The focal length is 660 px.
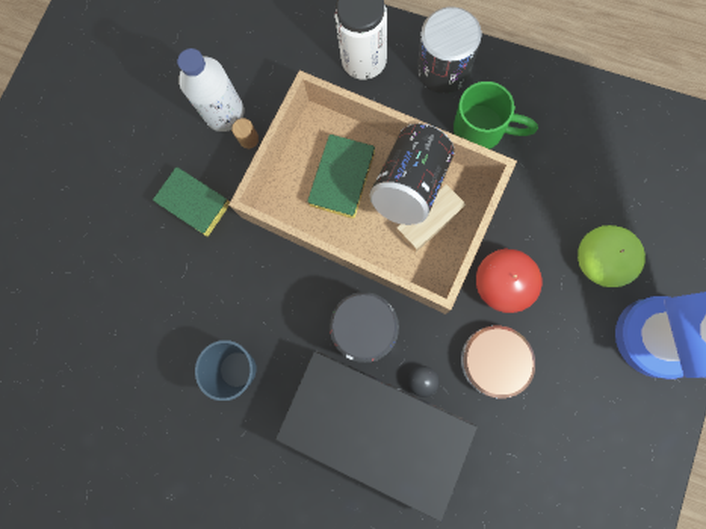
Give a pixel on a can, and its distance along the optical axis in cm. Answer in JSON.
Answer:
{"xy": [448, 49], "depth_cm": 79.9}

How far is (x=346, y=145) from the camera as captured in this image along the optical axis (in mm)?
873

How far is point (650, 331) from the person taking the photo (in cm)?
78.8

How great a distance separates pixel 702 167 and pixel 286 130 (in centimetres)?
54.6

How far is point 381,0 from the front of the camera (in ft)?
2.525

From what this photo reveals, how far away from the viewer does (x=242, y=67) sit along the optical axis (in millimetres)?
926

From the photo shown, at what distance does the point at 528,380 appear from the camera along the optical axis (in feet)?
2.670

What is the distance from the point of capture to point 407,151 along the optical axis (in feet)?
2.569

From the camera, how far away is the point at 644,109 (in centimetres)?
88.9

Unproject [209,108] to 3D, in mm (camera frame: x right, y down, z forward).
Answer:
(-184, -201, 825)

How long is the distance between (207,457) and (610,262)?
0.547m

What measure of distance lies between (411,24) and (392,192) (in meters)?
0.305

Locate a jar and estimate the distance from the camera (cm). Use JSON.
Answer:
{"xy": [363, 327], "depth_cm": 77.0}

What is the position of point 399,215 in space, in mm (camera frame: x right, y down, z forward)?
(56, -60, 796)

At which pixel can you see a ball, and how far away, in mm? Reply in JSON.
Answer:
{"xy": [424, 381], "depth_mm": 816}

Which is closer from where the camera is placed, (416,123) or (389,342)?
(389,342)

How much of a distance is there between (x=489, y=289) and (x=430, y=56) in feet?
0.972

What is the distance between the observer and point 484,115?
89.4 centimetres
